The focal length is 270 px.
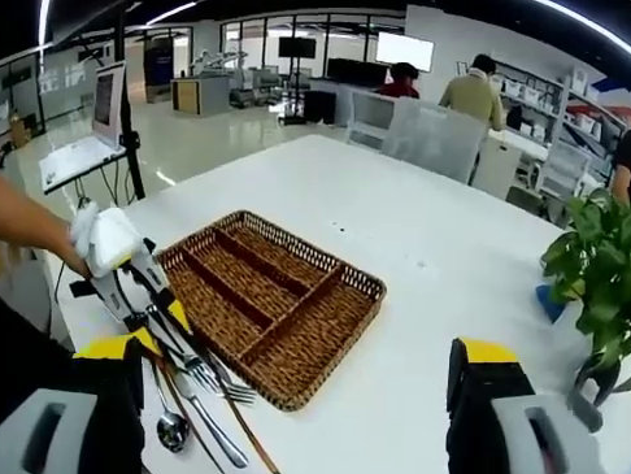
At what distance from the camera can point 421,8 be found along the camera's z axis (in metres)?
3.80

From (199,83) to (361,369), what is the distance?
529.1 cm

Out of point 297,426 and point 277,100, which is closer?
point 297,426

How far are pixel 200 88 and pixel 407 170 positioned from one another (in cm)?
473.6

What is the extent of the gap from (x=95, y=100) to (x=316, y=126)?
4.27 m

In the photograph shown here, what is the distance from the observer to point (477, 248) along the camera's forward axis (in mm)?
632

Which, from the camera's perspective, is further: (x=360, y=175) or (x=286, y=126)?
(x=286, y=126)

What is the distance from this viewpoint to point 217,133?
3891 millimetres

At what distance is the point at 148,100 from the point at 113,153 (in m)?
6.69

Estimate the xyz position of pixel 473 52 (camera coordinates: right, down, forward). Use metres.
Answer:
(3.154, -3.435, 3.726)

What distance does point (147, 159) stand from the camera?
2992mm

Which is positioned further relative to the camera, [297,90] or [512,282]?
[297,90]

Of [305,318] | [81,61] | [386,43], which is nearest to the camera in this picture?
[305,318]

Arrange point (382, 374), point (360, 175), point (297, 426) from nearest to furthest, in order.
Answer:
point (297, 426), point (382, 374), point (360, 175)

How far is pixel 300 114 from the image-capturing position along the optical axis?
4.90m

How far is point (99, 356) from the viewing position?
0.07m

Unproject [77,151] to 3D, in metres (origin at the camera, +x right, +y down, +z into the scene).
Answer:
(-0.748, -0.261, 0.588)

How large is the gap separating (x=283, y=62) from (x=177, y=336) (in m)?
6.63

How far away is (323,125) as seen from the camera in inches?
183.04

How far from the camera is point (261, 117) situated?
4828mm

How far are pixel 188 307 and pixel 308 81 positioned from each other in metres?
5.37

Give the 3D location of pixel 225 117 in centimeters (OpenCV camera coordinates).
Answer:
(-170.8, -229.1, 469.5)

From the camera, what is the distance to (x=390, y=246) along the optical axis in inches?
24.31
